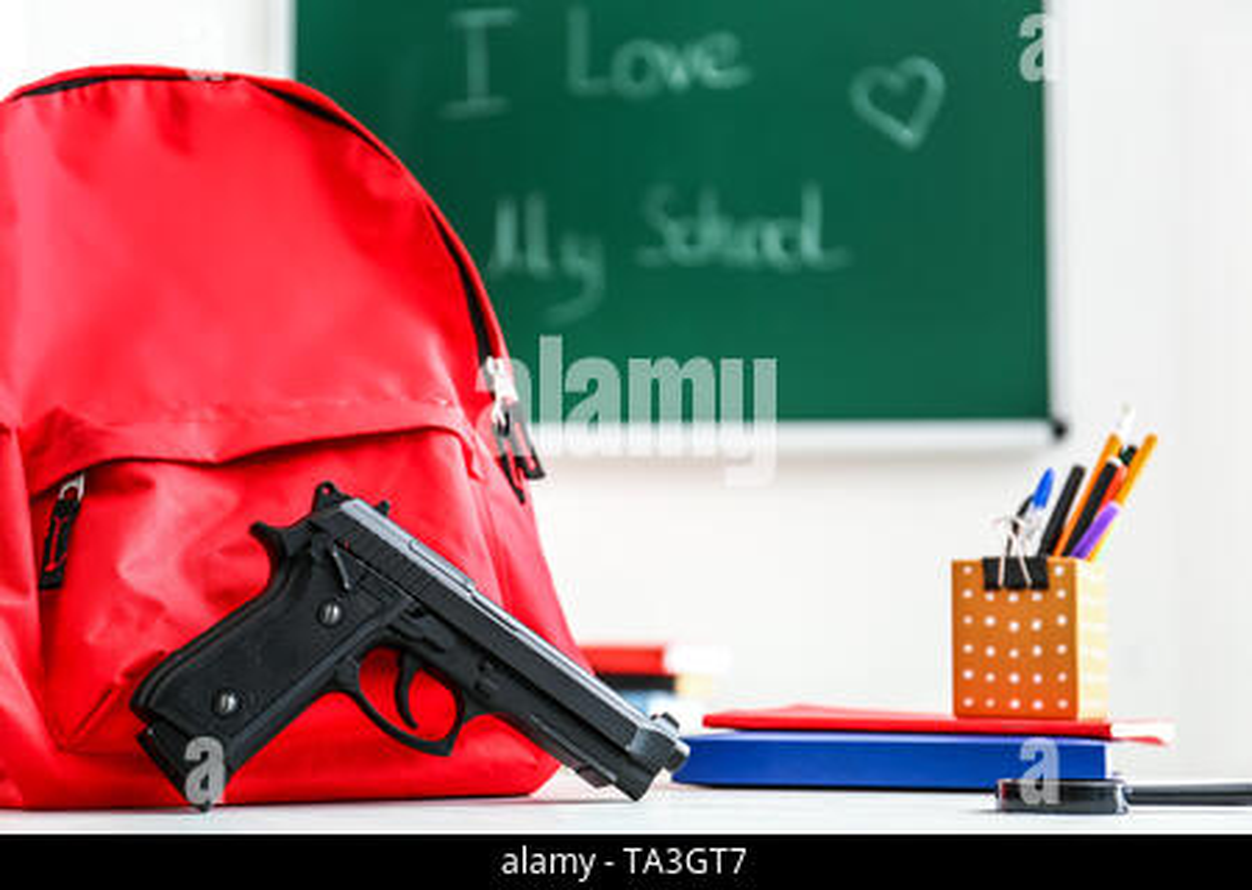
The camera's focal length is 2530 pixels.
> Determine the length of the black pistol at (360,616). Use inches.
about 8.9 in
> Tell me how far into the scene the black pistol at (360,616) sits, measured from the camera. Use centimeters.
about 113.3 cm
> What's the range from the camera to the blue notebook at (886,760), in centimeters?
about 122.8 cm
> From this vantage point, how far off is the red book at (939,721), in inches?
about 50.1 in
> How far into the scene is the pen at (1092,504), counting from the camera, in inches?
about 52.2 in
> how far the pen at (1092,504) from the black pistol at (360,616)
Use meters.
about 0.413 m
